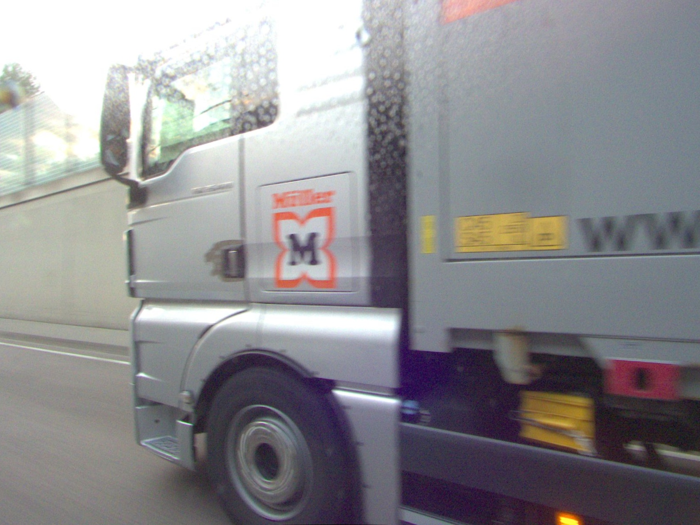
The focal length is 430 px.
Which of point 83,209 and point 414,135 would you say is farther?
point 83,209

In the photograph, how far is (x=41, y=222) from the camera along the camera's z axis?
12.4 meters

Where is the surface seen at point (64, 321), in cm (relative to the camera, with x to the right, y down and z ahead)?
(-778, 153, 1136)

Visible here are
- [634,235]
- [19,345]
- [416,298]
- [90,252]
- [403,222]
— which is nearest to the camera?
[634,235]

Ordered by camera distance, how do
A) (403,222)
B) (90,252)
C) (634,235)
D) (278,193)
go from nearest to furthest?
(634,235) → (403,222) → (278,193) → (90,252)

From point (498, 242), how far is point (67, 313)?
12901 mm

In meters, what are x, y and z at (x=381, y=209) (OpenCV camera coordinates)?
(0.14, -0.23, 1.97)

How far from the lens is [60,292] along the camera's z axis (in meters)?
11.6

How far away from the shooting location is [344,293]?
6.79 ft

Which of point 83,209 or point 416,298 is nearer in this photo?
point 416,298

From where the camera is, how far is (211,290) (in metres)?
2.48

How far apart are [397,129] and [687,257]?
116 centimetres

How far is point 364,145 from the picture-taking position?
2.04m

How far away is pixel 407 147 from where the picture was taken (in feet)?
5.70

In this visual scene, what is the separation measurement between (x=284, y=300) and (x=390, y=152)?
34.0 inches

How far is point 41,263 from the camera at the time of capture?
40.0ft

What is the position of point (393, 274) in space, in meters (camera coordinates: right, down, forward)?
(0.20, 0.05, 1.99)

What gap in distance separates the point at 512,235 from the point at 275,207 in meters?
1.12

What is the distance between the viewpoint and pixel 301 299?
213cm

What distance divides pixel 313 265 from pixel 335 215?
254 mm

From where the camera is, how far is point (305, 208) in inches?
86.8

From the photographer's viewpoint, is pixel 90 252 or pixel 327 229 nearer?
pixel 327 229

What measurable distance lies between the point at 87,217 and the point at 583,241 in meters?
12.4
